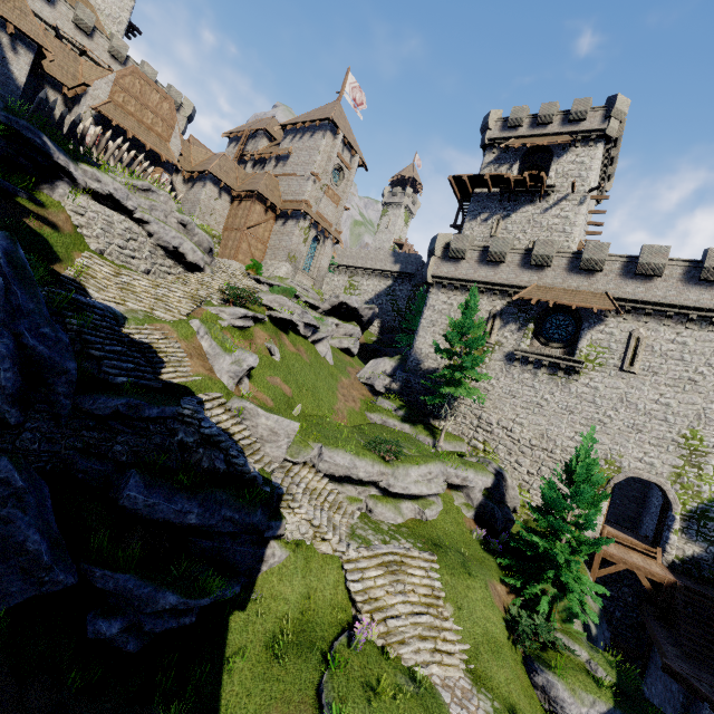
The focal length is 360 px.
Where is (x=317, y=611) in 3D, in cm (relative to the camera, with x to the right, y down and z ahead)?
(-126, 809, 1133)

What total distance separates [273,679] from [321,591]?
9.22 feet

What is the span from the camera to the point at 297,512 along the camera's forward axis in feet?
41.8

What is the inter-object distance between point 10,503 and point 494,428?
77.5 ft

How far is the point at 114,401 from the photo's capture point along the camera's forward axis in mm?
9891

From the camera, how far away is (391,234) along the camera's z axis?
75.0 meters

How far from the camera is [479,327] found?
22.7 meters

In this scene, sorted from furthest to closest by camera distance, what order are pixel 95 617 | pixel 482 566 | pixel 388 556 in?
pixel 482 566
pixel 388 556
pixel 95 617

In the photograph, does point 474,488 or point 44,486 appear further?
point 474,488

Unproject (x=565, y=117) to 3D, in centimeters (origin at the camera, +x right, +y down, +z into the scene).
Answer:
(1824, -2098, 3130)

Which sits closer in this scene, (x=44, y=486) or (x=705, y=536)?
(x=44, y=486)

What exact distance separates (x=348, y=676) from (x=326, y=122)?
130ft

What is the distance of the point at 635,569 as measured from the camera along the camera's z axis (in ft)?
58.6

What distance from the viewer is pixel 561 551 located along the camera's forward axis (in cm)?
1498

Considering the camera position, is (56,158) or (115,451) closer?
(115,451)

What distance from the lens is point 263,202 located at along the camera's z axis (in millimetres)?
33094

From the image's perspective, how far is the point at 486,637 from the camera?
12.6 meters

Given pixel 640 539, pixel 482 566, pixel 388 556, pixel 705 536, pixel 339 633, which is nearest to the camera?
pixel 339 633

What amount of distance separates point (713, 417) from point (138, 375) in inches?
1100

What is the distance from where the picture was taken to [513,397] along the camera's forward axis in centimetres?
2456

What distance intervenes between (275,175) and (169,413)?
32483 mm

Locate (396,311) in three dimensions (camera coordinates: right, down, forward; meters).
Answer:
(5.01, -5.72, 45.19)

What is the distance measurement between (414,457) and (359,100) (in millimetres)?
40756
